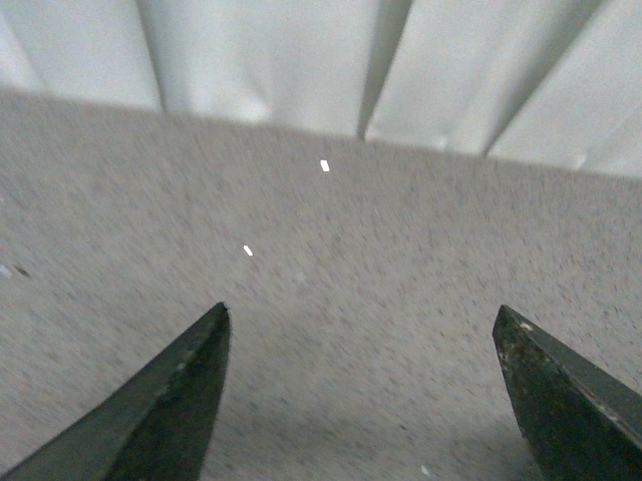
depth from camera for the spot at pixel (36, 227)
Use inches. 11.2 inches
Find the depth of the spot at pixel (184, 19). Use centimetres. 31.5 centimetres
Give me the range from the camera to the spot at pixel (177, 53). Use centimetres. 33.9 centimetres
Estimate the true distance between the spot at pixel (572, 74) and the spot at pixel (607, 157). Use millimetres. 123 millimetres
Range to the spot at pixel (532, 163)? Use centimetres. 40.4 centimetres
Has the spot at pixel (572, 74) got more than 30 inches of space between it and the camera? no
